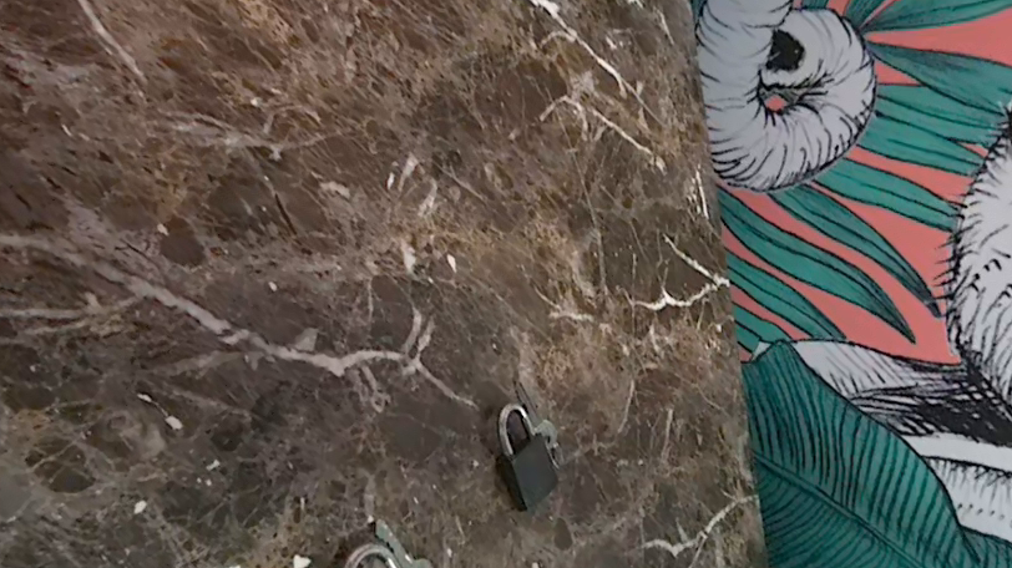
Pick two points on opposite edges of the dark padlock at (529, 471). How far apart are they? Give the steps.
Real span: about 5.2 cm
Endpoints: (522, 405), (534, 508)
Span in the image = sqrt((534 - 522)^2 + (508 - 405)^2) = 104 px
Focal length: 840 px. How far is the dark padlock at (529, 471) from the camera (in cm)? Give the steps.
Depth = focal length * real span / span in the image = 840 * 5.2 / 104 = 42.0 cm
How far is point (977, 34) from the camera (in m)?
0.708
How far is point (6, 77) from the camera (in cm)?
26.3
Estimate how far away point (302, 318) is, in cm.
34.5
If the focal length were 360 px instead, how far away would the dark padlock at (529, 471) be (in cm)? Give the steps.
Depth = focal length * real span / span in the image = 360 * 5.2 / 104 = 18.0 cm
